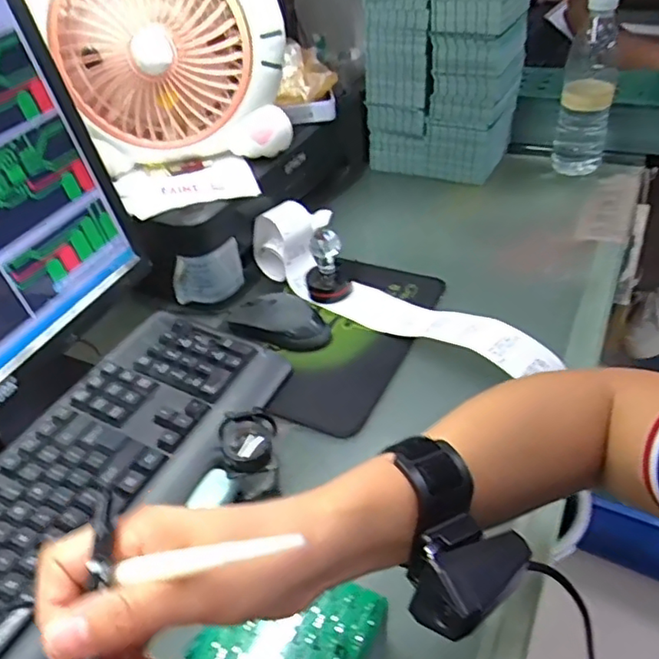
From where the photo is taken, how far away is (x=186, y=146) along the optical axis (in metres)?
0.66

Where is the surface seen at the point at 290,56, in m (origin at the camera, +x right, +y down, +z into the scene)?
(-0.051, -0.354, 0.770)

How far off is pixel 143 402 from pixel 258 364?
0.364ft

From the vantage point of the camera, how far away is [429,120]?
80.9 cm

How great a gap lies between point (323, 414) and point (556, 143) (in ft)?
1.77

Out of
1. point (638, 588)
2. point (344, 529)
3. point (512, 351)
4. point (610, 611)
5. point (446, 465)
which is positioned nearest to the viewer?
point (344, 529)

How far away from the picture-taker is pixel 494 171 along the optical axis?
0.86 meters

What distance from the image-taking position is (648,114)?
755mm

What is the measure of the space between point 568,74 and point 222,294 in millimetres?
531

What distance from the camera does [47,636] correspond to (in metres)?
0.22

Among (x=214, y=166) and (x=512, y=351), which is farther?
(x=214, y=166)

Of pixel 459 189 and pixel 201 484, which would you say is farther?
pixel 459 189

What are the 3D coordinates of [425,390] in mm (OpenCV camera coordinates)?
(88, 56, 547)

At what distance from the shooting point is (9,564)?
0.42m

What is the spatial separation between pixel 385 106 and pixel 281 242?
0.983ft

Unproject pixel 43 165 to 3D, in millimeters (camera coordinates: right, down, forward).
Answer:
(-250, -143, 515)

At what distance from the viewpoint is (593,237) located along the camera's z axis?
734 mm

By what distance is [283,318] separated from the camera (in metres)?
0.61

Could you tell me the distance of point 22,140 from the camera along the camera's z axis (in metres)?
0.50

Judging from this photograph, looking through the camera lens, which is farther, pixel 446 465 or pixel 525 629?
pixel 525 629

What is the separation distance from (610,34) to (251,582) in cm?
73.3

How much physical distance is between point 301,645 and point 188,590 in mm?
141

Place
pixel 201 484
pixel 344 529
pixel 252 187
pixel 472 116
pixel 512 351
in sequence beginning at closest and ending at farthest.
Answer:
pixel 344 529
pixel 201 484
pixel 512 351
pixel 252 187
pixel 472 116
